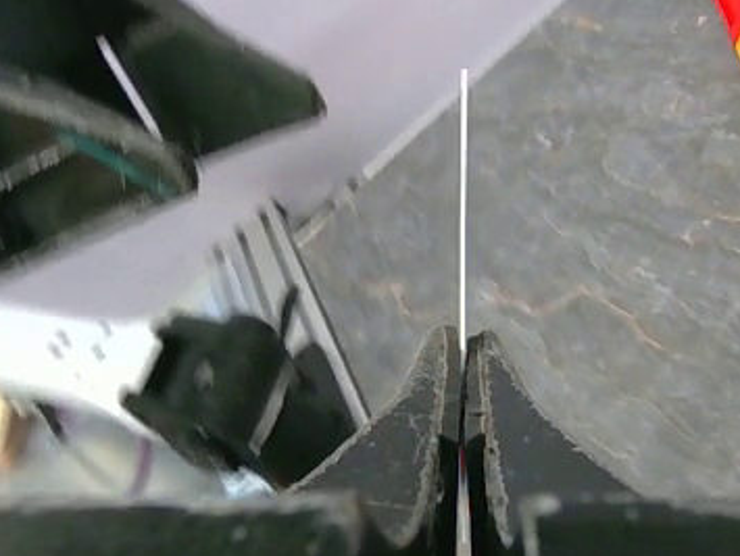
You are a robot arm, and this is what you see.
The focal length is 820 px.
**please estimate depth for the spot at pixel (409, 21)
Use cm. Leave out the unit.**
76.1

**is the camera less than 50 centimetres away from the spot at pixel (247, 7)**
No

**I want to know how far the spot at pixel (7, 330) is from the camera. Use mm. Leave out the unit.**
547

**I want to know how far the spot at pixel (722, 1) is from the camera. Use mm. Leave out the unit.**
536

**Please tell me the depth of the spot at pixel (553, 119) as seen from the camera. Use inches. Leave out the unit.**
25.0

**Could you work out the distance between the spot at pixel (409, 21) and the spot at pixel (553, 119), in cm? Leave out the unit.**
20.2

